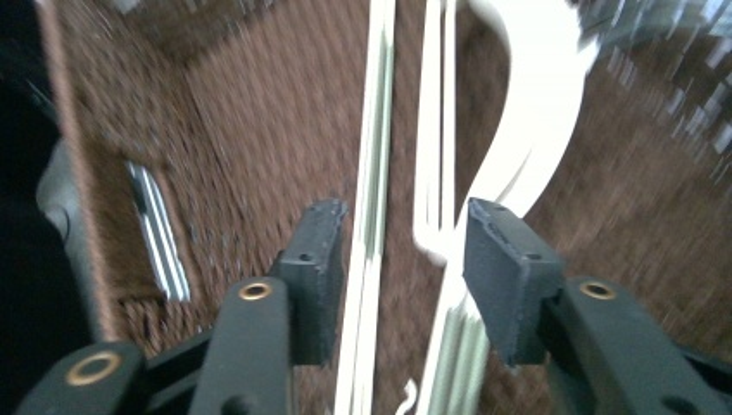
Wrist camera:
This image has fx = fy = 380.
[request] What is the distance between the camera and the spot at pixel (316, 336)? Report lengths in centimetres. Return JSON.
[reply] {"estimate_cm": 7.5}
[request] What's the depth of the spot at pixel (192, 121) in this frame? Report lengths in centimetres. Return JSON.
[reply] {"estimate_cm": 28.6}
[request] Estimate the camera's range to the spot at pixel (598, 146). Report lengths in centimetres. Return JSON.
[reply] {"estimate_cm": 21.0}
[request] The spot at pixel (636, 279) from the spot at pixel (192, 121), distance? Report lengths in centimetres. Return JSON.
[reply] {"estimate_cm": 30.5}
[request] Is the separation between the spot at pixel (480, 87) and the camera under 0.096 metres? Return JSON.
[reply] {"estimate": false}
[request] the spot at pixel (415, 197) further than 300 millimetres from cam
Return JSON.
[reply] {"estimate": false}
